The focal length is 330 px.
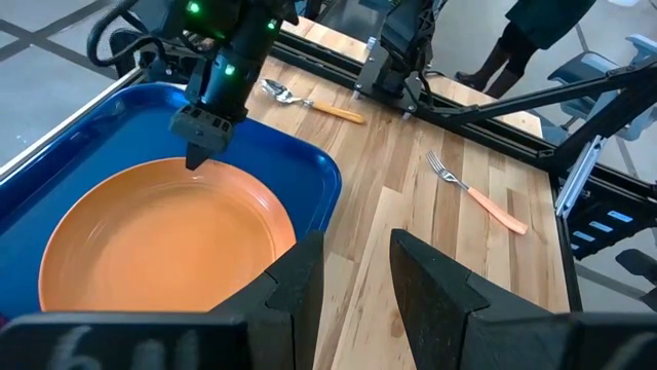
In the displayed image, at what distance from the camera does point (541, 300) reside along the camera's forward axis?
48.4cm

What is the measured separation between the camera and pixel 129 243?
0.376 m

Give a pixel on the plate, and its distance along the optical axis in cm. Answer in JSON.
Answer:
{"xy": [154, 236], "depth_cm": 38.8}

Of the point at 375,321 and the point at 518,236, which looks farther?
the point at 518,236

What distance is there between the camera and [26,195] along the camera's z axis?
1.245ft

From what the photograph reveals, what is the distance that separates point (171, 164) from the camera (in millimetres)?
414

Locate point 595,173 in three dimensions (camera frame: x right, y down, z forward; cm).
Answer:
(54.3, -3.0, 67.4)

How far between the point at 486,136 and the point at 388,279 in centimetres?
38.5

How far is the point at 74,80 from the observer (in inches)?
62.84

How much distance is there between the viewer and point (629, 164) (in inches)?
89.74

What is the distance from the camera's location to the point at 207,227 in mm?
412

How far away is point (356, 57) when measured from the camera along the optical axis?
28.38 inches

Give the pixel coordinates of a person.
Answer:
(534, 30)

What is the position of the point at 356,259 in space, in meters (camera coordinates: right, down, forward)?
(0.035, 0.097, 0.449)

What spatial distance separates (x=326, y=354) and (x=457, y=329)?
13.68 inches

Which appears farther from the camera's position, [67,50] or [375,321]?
[67,50]

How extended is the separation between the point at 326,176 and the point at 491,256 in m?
0.281

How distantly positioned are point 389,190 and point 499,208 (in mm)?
197

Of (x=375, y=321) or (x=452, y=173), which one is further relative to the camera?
(x=452, y=173)
